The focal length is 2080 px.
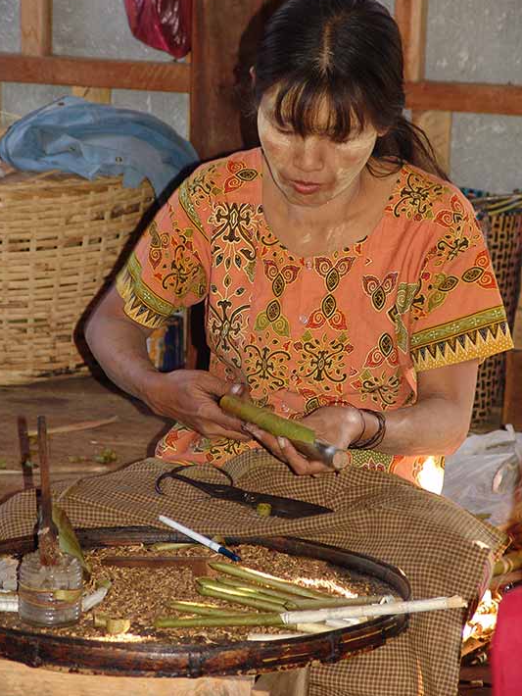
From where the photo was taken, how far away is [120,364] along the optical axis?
4.46 metres

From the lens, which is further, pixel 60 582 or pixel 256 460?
pixel 256 460

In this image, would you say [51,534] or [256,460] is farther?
[256,460]

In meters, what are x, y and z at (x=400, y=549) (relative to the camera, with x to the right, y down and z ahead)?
(0.26, 0.38, 3.91)

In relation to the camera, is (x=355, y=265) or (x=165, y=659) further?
(x=355, y=265)

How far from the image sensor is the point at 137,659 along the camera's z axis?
9.58 feet

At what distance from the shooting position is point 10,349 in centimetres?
910

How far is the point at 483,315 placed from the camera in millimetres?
4265

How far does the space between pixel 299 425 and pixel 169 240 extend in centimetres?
100

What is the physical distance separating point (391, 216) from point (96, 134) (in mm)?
4881

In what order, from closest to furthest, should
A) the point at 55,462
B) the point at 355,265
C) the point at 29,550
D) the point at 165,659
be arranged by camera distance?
the point at 165,659 < the point at 29,550 < the point at 355,265 < the point at 55,462

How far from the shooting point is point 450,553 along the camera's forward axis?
384 centimetres

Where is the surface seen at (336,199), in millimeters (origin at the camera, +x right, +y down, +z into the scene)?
(159, -312, 4372)

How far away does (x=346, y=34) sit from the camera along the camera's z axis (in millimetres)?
3897

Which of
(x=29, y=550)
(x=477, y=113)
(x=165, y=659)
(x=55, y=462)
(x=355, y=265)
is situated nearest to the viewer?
(x=165, y=659)

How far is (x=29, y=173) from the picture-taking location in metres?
8.89

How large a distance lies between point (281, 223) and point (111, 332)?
463mm

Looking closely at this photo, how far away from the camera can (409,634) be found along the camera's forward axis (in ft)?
12.9

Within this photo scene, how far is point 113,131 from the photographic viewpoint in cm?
916

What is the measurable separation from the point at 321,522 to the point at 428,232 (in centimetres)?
69

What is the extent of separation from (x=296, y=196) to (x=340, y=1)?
44cm

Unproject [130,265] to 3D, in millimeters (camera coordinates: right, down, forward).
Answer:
(-294, -187, 4695)

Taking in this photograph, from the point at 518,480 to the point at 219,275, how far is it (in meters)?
2.35
